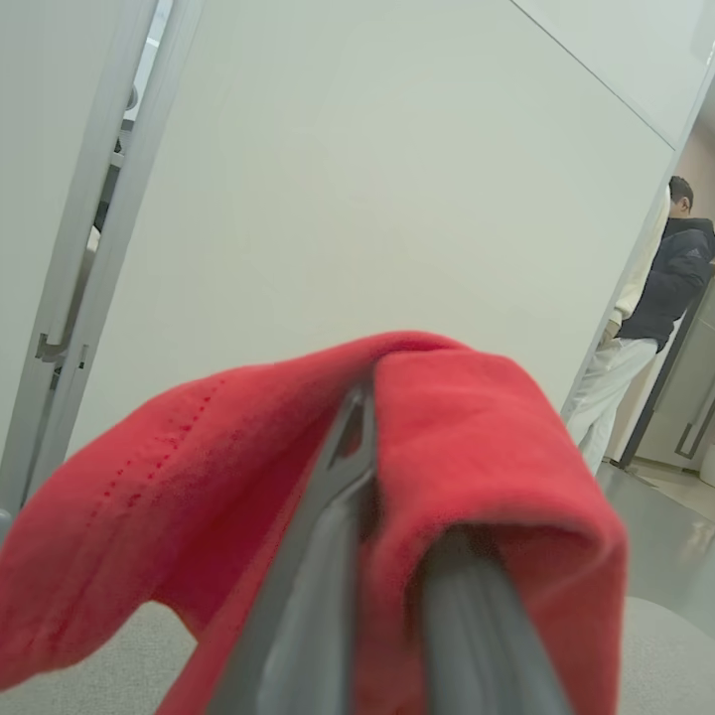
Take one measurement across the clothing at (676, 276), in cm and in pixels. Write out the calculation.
True span ≈ 53.8 cm
Opposite edges: (649, 337), (702, 219)
Span in pixels = √((702 - 649)² + (337 - 219)²) = 129 px
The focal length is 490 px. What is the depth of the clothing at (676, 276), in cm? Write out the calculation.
Distance from the camera = focal length × true span / span in pixels = 490 × 53.8 / 129 = 204.4 cm
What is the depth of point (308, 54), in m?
0.703
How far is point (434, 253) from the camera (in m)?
0.890
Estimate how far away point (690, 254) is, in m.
2.013
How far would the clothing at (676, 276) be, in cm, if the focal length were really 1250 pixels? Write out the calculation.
Distance from the camera = focal length × true span / span in pixels = 1250 × 53.8 / 129 = 521.3 cm
